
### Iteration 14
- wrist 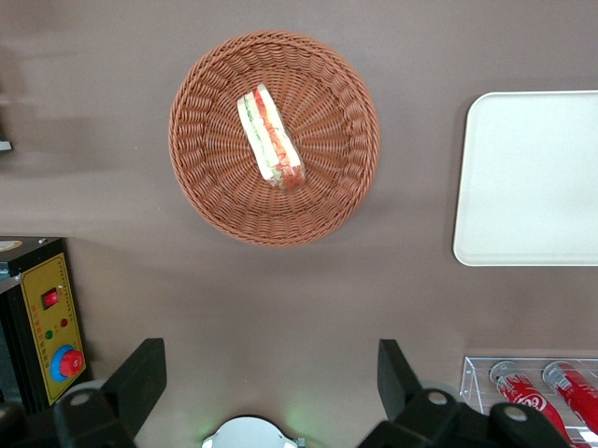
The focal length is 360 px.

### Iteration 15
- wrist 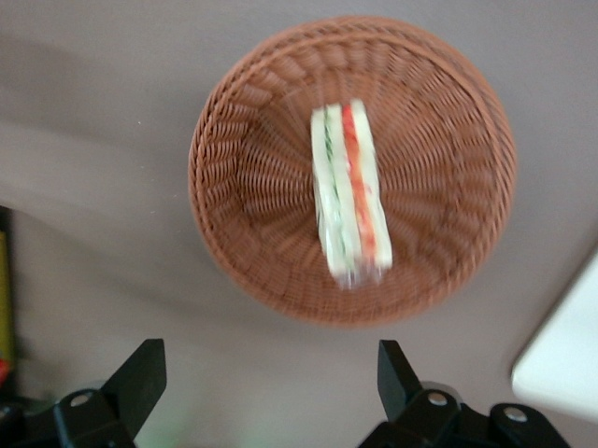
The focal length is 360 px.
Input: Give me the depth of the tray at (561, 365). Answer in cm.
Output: 44.6 centimetres.
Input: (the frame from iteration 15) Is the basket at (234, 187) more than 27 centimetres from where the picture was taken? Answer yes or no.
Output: Yes.
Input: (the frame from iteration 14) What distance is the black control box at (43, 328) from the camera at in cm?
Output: 57.3 centimetres.
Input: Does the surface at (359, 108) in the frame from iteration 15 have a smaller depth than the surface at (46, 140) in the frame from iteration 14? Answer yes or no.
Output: Yes.
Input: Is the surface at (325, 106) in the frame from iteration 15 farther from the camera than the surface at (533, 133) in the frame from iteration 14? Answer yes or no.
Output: No.
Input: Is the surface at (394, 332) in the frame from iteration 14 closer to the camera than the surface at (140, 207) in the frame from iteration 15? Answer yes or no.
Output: No.
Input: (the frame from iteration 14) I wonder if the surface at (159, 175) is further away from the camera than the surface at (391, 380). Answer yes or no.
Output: Yes.
